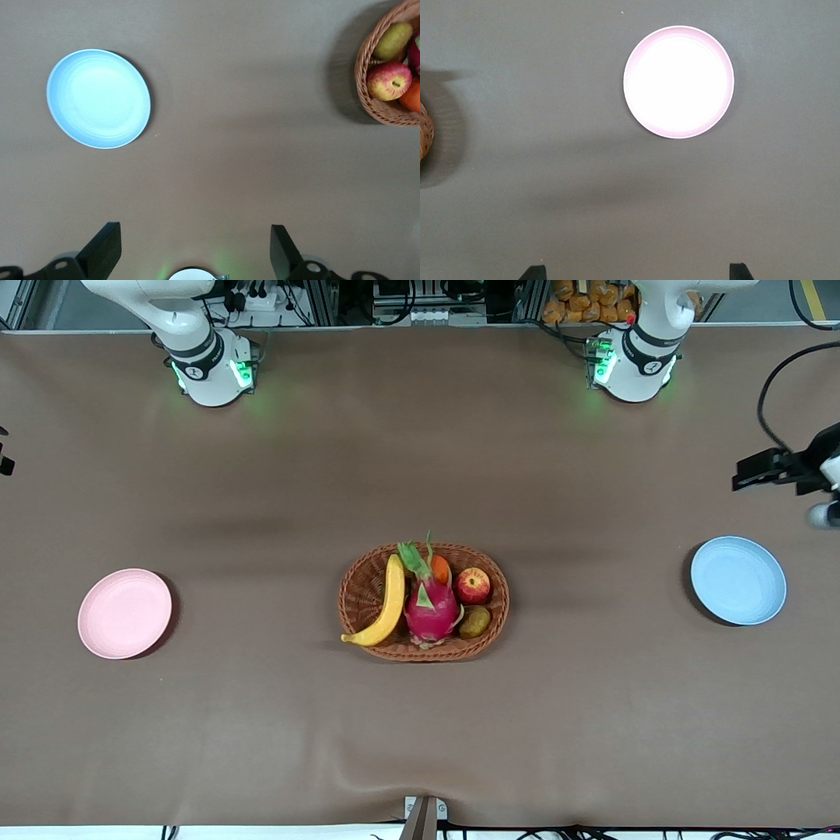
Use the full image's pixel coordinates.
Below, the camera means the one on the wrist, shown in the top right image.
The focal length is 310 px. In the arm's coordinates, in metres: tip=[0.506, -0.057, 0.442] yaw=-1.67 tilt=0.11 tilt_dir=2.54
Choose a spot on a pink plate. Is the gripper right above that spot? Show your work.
Pink plate: pixel (678, 82)
Going straight down, the gripper lands at: (663, 139)
Offset right in the picture ≈ 0.029 m
Offset up in the picture ≈ 0.104 m
Picture right, in the arm's axes = (cos(yaw), sin(yaw)) = (cos(-1.67), sin(-1.67)) = (-0.099, -0.995)
Picture up, in the arm's axes = (-sin(yaw), cos(yaw)) = (0.995, -0.099)
Move = offset right × picture right + offset up × picture up = 0.029 × (-0.099, -0.995) + 0.104 × (0.995, -0.099) = (0.101, -0.039) m
Target = tip + move = (0.506, -0.057) + (0.101, -0.039) = (0.607, -0.096) m
Length of the move = √(0.101² + (-0.039)²) = 0.108 m
Lined up (within 0.02 m)? 0.108 ≥ 0.02, so no
